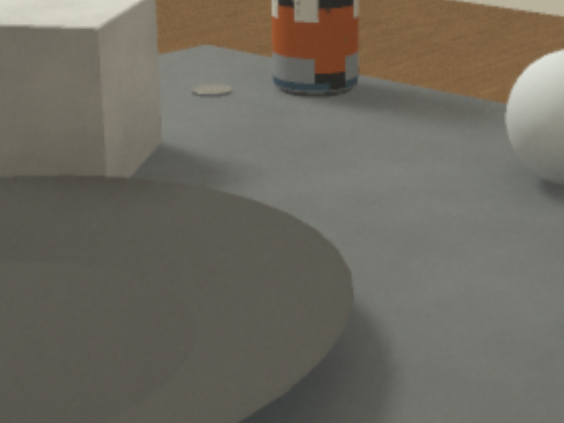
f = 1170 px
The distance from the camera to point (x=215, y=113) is 69.7 centimeters.
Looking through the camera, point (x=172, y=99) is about 72.8 centimeters away.
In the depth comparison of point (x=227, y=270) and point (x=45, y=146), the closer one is point (x=227, y=270).
